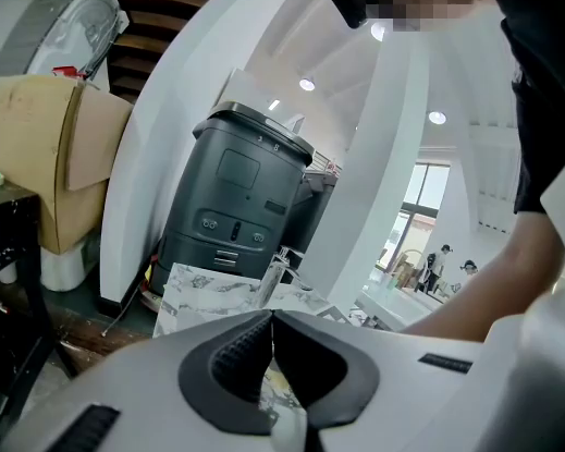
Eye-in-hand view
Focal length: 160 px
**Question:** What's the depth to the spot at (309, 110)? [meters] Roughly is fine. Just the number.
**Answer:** 4.45

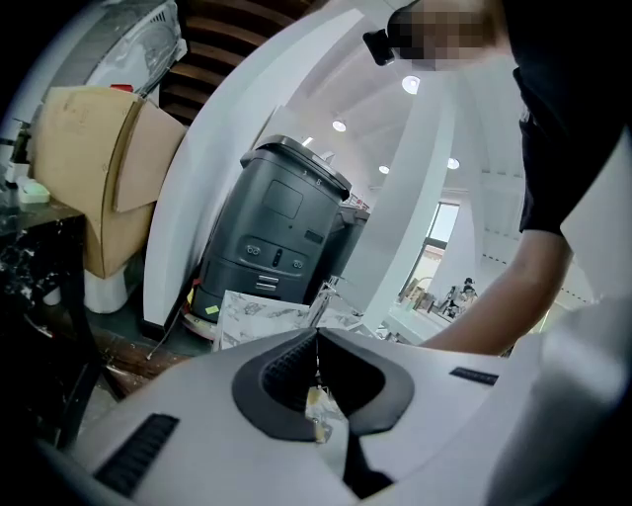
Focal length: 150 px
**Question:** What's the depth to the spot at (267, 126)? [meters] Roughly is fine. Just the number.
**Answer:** 1.25

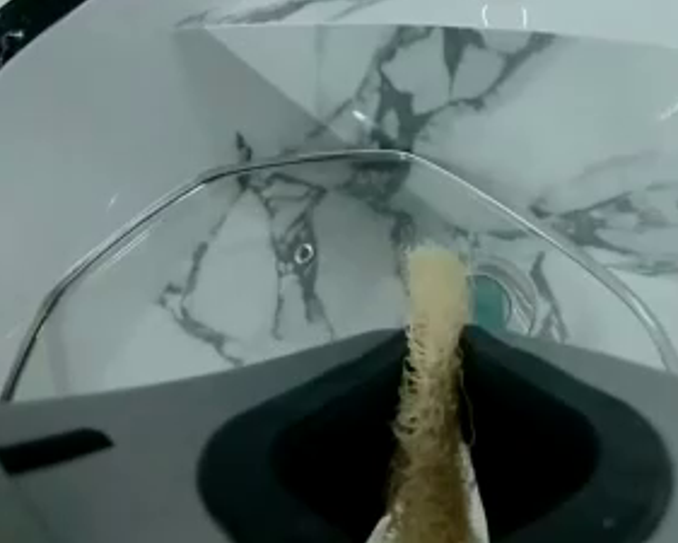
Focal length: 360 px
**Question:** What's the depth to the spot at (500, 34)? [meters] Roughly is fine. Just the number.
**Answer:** 0.08

